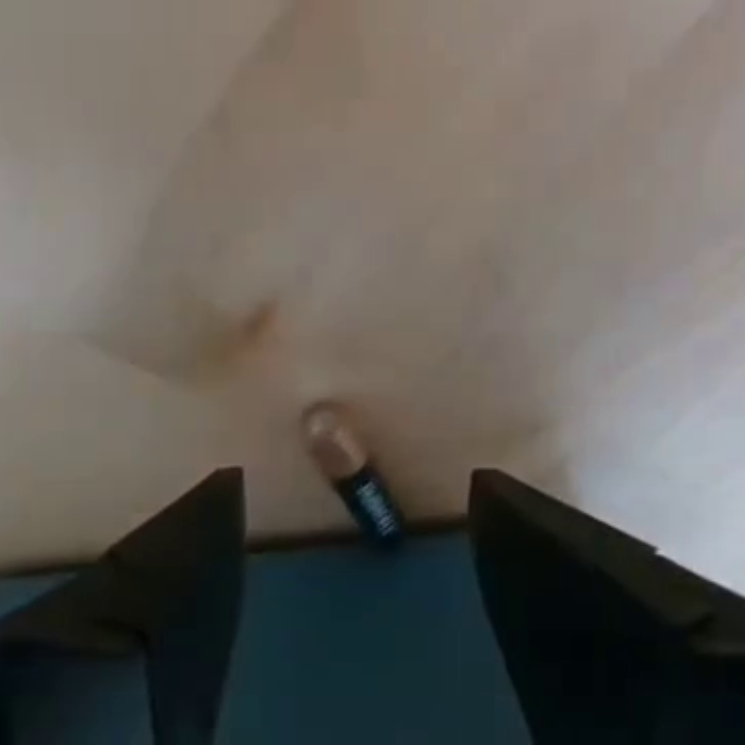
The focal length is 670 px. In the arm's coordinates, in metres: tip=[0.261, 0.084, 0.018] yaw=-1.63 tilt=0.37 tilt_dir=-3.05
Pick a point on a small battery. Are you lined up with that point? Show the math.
Small battery: pixel (340, 454)
Going straight down, the gripper lands at: (348, 380)
Offset right in the image ≈ -0.001 m
Offset up in the image ≈ -0.021 m
Image right, in the arm's axes = (cos(yaw), sin(yaw)) = (cos(-1.63), sin(-1.63)) = (-0.059, -0.998)
Image up, in the arm's axes = (-sin(yaw), cos(yaw)) = (0.998, -0.059)
Move = offset right · image right + offset up · image up = -0.001 · (-0.059, -0.998) + (-0.021) · (0.998, -0.059) = (-0.021, 0.002) m
Goal = tip + move = (0.261, 0.084) + (-0.021, 0.002) = (0.240, 0.086) m
Length of the move = √((-0.021)² + 0.002²) = 0.021 m
Lined up (within 0.02 m)? 0.021 ≥ 0.02, so no
